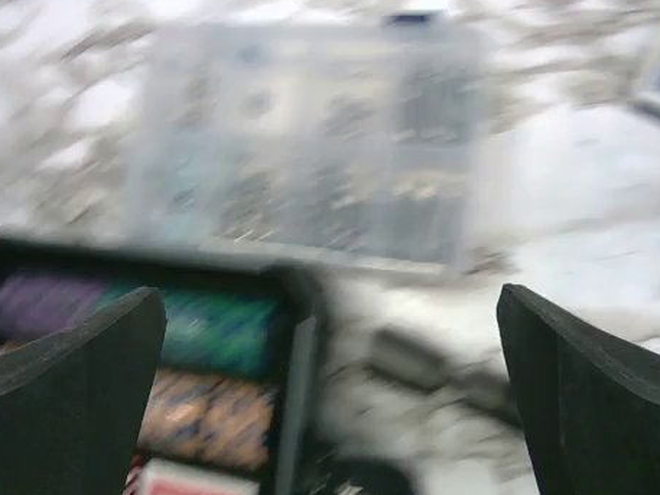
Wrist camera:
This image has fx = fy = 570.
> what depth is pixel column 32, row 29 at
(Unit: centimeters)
42.6 centimeters
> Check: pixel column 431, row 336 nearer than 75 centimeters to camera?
yes
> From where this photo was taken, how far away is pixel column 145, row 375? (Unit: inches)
5.5 inches
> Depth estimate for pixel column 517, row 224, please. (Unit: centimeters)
30.9 centimeters
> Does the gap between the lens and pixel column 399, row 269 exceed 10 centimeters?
yes
